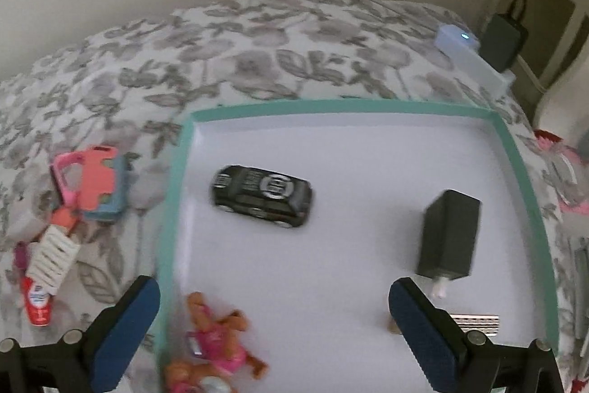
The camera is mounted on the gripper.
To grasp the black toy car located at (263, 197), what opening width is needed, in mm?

33 millimetres.

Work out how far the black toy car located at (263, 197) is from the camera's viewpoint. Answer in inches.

7.0 inches.

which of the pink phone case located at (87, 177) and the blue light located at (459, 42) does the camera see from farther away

The blue light.

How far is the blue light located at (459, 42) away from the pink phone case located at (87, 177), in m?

0.428 metres.

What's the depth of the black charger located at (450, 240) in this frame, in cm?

13.9 centimetres.

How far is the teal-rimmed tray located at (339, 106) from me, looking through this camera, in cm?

21.0 centimetres.

